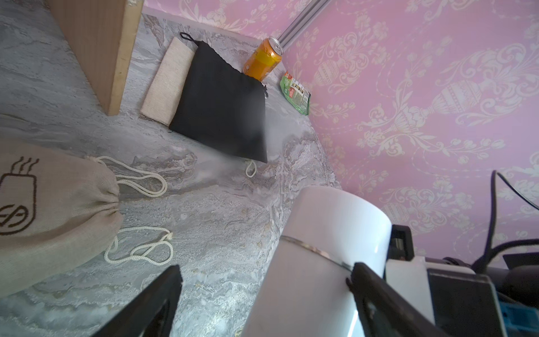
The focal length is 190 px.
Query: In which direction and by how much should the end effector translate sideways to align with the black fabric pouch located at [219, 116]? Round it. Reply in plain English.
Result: Best guess: 10 centimetres to the left.
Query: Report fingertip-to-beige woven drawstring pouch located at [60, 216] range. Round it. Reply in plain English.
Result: I estimate 22 centimetres.
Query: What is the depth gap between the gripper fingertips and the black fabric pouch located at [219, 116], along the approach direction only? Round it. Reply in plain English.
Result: About 35 centimetres.
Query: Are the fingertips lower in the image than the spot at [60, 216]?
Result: Yes.
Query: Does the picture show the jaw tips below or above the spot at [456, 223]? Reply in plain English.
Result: In the picture, the jaw tips are below the spot at [456, 223].
